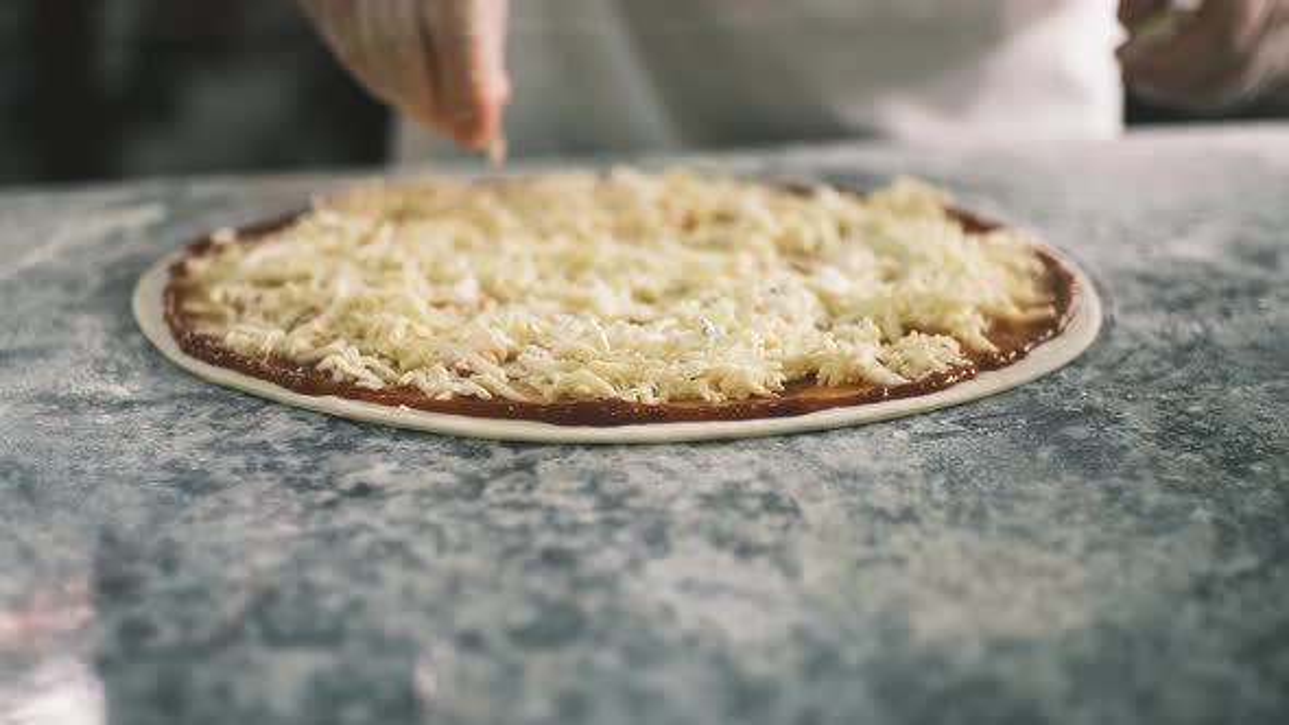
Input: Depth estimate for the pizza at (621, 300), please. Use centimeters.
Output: Maybe 65.8 cm.
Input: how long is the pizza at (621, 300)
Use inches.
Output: Maybe 12.2 in.
